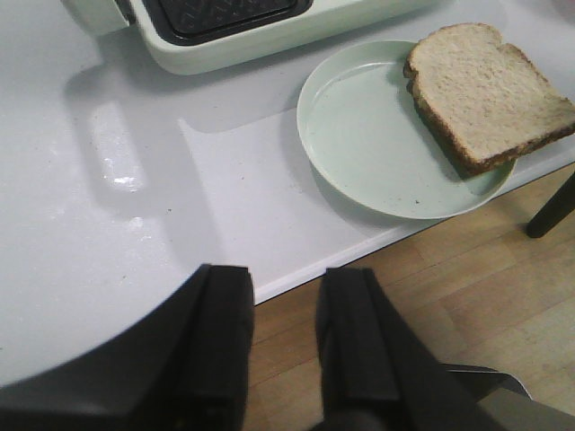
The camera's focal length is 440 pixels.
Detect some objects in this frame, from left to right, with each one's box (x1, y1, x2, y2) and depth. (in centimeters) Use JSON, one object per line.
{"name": "white toaster", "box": [62, 0, 439, 75], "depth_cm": 35.2}
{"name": "light green plate", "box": [297, 41, 515, 219], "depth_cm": 38.3}
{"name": "bread slice", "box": [404, 23, 575, 174], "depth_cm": 37.2}

